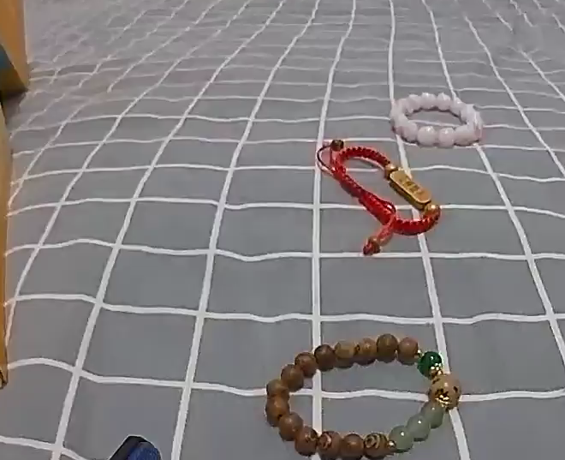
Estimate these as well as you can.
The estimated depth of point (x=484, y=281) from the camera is 21.8 cm.
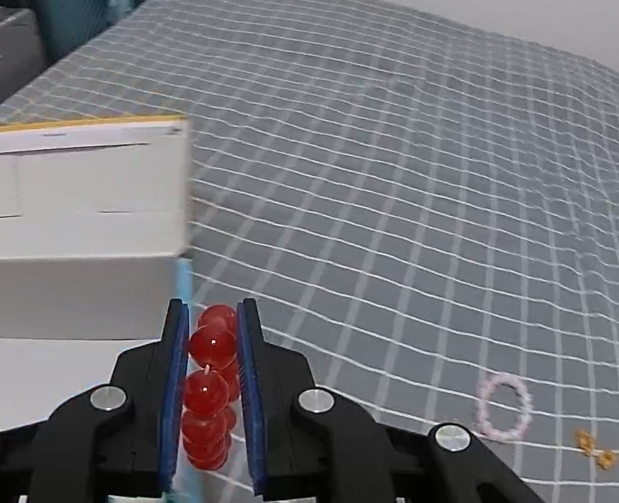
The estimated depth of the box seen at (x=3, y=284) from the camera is 30.2 cm.
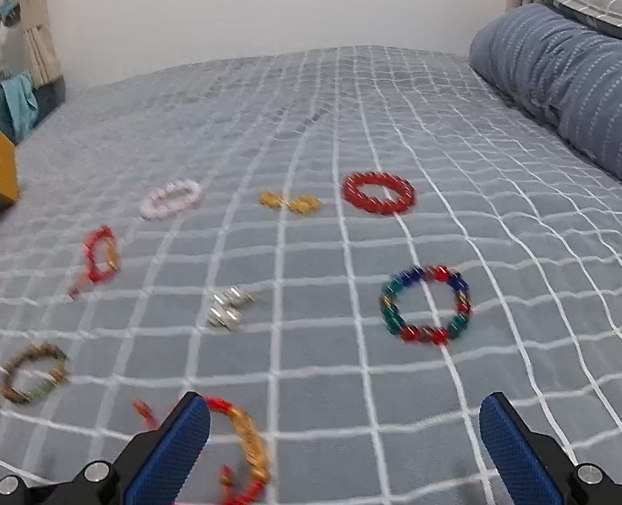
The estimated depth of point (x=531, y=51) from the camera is 57.8 cm.
